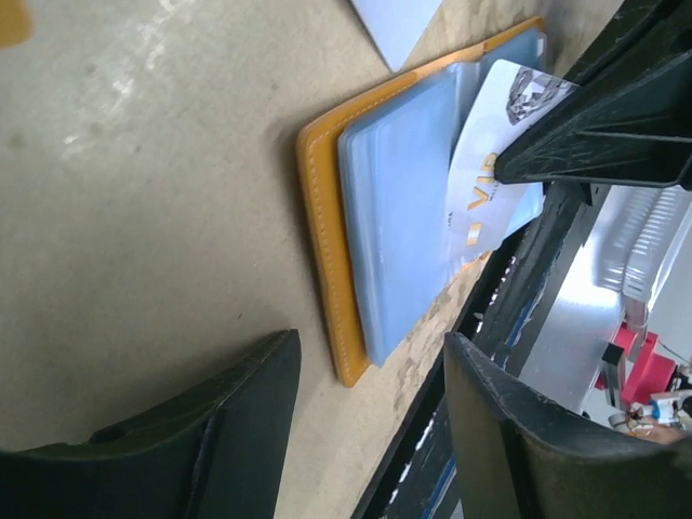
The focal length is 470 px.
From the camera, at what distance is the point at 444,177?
179mm

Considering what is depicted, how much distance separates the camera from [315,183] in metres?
0.131

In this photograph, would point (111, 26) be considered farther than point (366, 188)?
No

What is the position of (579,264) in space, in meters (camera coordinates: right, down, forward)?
(0.206, 0.004, 0.392)

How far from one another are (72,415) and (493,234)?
0.184m

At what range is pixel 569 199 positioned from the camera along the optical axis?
1.036ft

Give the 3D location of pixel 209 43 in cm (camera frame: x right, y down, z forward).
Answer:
(-2.9, -4.7, 10.4)

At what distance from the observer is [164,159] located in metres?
0.106

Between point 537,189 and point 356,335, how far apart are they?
13.0 cm

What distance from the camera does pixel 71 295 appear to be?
101mm

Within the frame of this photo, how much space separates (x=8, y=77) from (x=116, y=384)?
2.66 inches

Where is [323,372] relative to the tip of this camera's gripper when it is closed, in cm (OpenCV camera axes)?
(-1.5, 1.6, 2.6)

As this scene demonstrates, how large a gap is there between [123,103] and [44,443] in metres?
0.075

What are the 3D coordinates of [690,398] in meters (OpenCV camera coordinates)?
(0.684, 0.277, 0.848)

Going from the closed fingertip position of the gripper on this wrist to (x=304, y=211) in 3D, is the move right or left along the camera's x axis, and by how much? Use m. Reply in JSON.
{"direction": "left", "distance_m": 0.019}

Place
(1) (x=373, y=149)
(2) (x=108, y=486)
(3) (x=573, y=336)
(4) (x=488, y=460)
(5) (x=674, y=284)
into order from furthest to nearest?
(5) (x=674, y=284), (3) (x=573, y=336), (1) (x=373, y=149), (4) (x=488, y=460), (2) (x=108, y=486)

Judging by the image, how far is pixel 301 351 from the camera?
149mm

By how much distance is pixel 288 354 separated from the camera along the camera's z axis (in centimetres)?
13.0

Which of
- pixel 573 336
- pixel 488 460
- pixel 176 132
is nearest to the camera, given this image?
pixel 488 460

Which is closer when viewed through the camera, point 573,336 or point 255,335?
point 255,335

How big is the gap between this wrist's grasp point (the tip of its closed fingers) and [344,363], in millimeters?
29

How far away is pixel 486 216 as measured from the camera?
0.704 feet

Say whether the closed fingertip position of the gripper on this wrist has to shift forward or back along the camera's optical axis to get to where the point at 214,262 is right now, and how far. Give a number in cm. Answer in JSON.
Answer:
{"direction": "back", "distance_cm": 2.4}

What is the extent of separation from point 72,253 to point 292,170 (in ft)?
0.189

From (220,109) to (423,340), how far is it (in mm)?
153

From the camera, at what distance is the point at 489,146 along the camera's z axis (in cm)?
18.9
